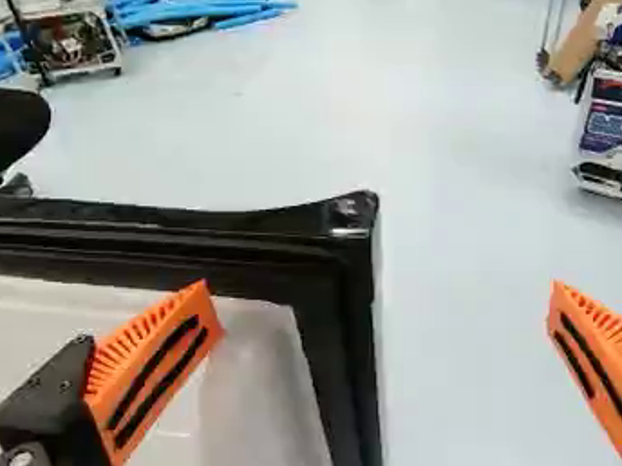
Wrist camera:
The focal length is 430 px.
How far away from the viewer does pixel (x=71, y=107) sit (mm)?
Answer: 2462 millimetres
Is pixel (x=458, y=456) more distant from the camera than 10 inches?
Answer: yes
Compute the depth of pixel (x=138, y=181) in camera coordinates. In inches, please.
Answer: 70.4 inches
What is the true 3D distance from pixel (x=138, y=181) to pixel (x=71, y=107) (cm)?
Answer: 101.5 centimetres
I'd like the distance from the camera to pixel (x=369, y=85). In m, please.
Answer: 2.292 metres
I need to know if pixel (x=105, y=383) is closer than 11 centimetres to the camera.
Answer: no
